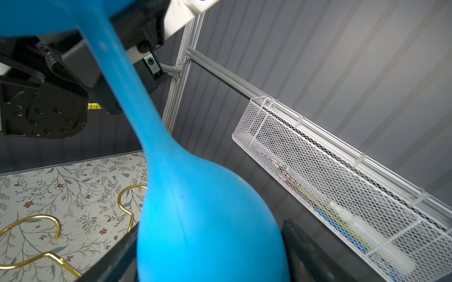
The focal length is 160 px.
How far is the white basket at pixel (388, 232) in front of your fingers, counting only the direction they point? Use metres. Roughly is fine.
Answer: 0.10
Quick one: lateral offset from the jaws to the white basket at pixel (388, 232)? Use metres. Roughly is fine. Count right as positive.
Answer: +0.28
